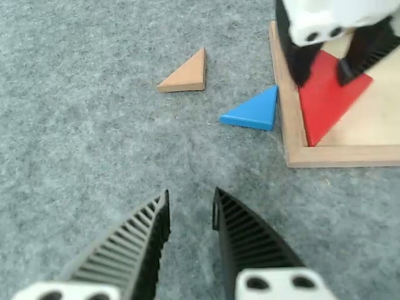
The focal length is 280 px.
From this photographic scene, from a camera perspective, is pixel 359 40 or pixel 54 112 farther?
pixel 54 112

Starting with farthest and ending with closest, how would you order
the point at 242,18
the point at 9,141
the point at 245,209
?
the point at 242,18
the point at 9,141
the point at 245,209

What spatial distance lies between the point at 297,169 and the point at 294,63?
0.210 feet

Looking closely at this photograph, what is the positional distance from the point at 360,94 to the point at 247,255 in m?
0.15

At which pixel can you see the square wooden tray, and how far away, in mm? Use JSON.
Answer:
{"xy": [350, 157], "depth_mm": 169}

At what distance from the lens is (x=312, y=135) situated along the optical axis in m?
0.17

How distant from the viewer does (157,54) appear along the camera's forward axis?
0.755 ft

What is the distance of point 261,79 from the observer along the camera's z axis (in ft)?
0.69

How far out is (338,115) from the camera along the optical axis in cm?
17.8

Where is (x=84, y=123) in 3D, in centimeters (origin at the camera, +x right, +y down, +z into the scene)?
(-8.2, -2.0, 20.6)

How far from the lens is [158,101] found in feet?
0.69

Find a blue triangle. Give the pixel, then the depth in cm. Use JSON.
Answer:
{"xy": [253, 112], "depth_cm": 18.7}

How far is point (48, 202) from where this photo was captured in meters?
0.18

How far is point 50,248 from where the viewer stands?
0.17m

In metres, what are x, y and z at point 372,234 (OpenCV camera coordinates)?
(0.097, 0.046, 0.157)

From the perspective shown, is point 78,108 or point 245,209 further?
point 78,108

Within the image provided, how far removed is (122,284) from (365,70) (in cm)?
17.9

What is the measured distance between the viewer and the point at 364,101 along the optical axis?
0.626ft

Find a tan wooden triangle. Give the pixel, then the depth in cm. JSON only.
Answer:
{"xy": [188, 78], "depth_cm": 20.3}

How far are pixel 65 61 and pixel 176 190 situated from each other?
14.9cm
